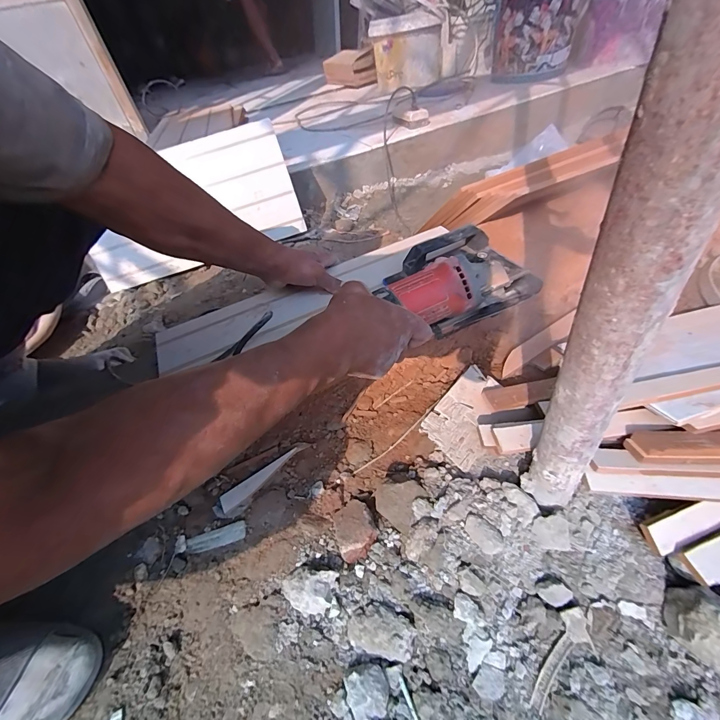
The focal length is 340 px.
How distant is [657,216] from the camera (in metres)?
0.141

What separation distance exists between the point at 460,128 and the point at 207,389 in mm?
1210

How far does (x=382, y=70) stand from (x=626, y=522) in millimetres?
1894

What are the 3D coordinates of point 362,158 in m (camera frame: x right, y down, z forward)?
(0.009, -0.594, 1.006)

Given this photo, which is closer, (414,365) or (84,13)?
(414,365)

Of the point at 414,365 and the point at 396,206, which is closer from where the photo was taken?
the point at 414,365

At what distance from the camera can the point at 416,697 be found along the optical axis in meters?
0.289

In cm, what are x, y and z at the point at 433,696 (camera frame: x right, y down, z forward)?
(6.2, 28.2, 28.7)

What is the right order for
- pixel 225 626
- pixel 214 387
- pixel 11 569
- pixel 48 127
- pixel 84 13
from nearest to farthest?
1. pixel 11 569
2. pixel 214 387
3. pixel 48 127
4. pixel 225 626
5. pixel 84 13

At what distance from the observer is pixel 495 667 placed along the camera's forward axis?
11.85 inches

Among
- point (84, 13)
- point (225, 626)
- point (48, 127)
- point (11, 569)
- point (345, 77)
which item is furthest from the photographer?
point (345, 77)

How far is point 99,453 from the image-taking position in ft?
0.575

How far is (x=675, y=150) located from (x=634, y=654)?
397 mm

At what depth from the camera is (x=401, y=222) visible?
93.5 centimetres

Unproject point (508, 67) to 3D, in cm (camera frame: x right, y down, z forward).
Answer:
(54.9, -107.9, 126.2)

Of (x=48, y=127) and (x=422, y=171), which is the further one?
(x=422, y=171)

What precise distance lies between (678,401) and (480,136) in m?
1.076

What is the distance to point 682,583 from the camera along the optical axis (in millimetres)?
315

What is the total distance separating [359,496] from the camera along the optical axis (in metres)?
0.415

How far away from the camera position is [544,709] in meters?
0.286

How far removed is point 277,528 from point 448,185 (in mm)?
1051

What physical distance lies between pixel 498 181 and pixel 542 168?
0.087 metres

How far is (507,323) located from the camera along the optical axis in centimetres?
56.8
